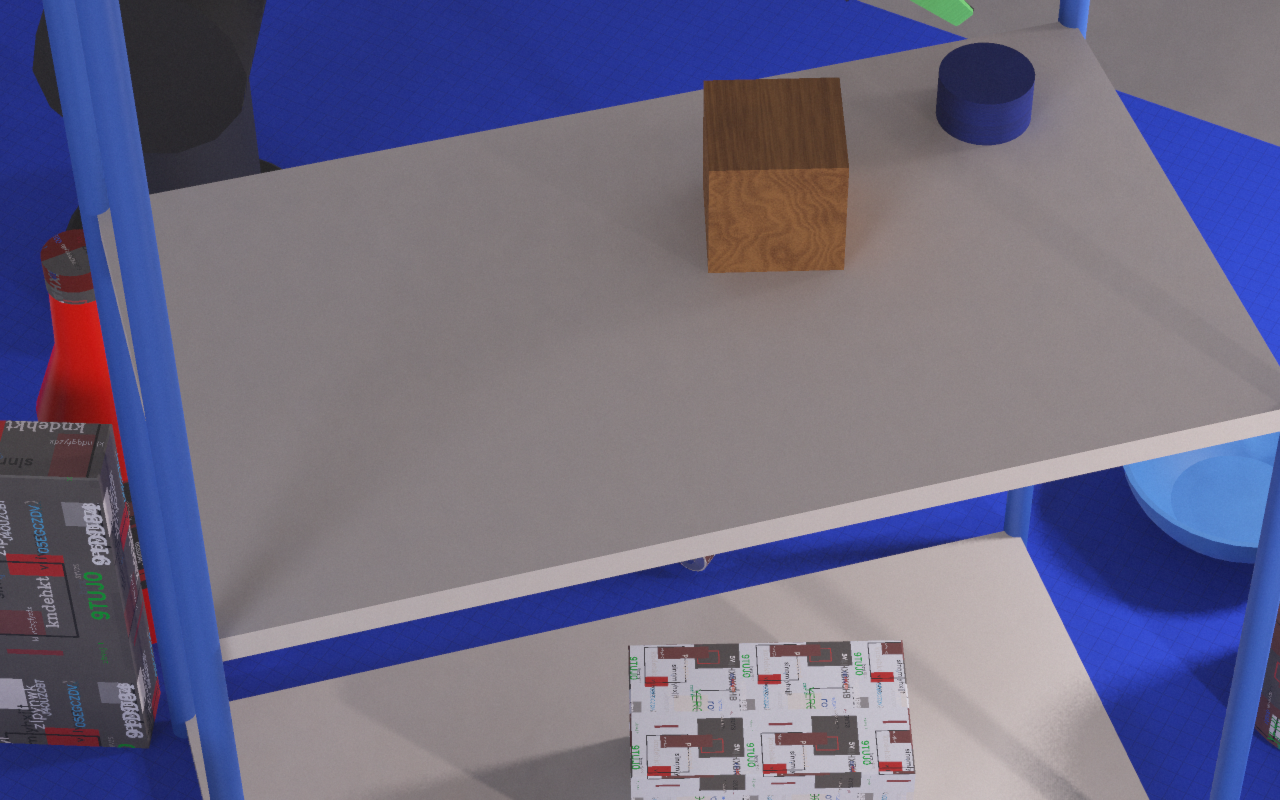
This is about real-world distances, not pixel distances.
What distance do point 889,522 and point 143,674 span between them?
0.38 meters

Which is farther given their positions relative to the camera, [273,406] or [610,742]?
[610,742]

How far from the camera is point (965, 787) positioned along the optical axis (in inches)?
58.09

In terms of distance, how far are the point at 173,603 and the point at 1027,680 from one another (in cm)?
39.9

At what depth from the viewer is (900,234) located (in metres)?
1.27

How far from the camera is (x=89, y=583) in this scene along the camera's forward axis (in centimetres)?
142.7

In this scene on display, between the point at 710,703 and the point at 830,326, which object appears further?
the point at 710,703

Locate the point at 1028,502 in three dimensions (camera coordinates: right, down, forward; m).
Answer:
(0.188, 0.050, 1.566)

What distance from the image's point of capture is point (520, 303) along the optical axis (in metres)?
1.24

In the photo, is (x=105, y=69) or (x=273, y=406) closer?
(x=105, y=69)

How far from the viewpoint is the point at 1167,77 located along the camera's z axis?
2.89 meters

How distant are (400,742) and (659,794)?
0.491 feet

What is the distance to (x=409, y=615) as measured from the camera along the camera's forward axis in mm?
1144

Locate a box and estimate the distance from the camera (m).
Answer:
(770, 721), 1.420 m

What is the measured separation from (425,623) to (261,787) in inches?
5.08

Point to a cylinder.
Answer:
(985, 93)

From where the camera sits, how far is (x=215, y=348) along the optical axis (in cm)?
122.5

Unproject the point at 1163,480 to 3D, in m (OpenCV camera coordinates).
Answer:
(0.261, 0.040, 1.613)

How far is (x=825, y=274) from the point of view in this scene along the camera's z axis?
49.24 inches
